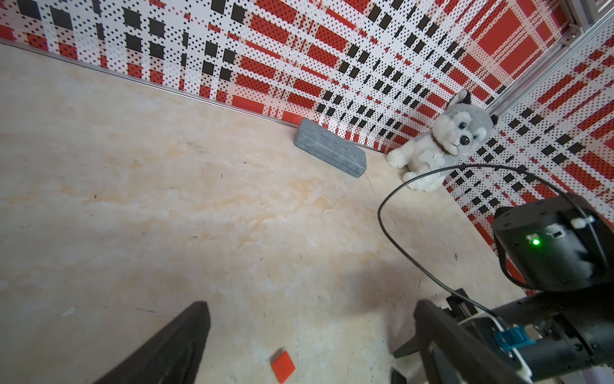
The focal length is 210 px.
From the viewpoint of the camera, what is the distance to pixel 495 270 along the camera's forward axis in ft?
1.685

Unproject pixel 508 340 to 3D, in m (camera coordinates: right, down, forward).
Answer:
(0.133, 0.095, 0.144)

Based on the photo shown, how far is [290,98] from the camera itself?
499 millimetres

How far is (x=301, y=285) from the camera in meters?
0.263

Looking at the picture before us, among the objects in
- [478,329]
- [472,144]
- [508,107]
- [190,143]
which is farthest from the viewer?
[508,107]

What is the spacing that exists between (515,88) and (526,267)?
26.01 inches

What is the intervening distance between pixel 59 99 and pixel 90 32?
0.454ft

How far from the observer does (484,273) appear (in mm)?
481

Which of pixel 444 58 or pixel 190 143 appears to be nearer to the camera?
pixel 190 143

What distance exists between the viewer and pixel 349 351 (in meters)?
0.242

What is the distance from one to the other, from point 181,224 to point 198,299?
0.080 meters

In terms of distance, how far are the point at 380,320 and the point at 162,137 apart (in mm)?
378

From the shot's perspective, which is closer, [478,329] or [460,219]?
[478,329]

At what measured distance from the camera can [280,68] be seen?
44.3 cm

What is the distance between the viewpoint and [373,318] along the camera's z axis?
0.281 meters

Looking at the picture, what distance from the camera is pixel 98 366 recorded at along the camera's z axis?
0.154 meters

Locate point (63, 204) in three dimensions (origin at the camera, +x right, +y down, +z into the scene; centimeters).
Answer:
(-23.2, 1.3, 20.3)
